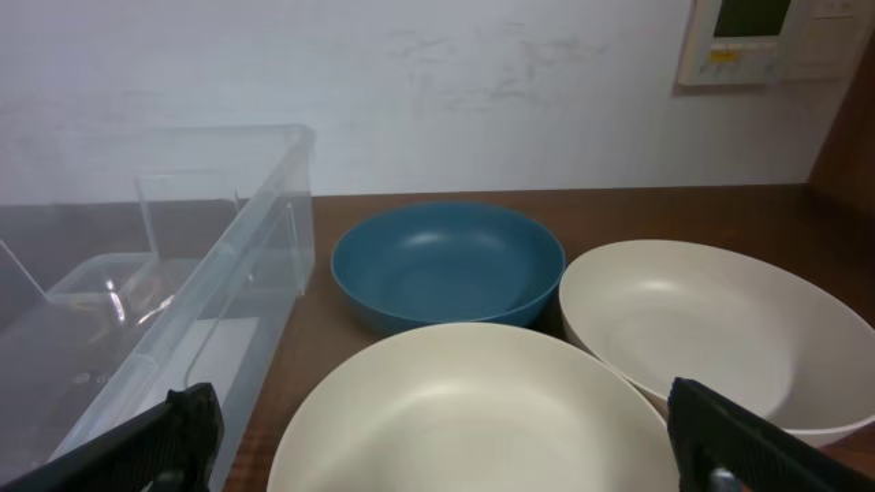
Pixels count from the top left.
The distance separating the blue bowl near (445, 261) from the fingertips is 14.3 inches.
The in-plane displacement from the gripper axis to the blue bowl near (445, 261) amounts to 0.4 inches right and 5.3 inches down.
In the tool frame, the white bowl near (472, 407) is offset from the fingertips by 1.0 inches right, 5.7 inches down and 5.8 inches forward.
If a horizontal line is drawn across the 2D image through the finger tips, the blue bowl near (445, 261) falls above it.
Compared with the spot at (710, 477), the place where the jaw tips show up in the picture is higher.
